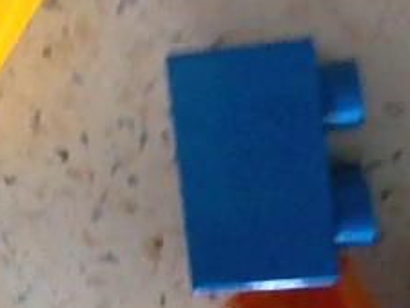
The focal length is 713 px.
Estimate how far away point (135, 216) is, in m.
0.126
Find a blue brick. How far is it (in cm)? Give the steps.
Location: (252, 167)
Edge pixels: (259, 43), (287, 289)
Apparent span = sqrt((287 - 259)^2 + (289 - 43)^2) = 248 px
Real span: about 3.1 cm
Distance = focal length * real span / apparent span = 713 * 3.1 / 248 = 8.9 cm
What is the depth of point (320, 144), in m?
0.088
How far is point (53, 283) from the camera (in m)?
0.129
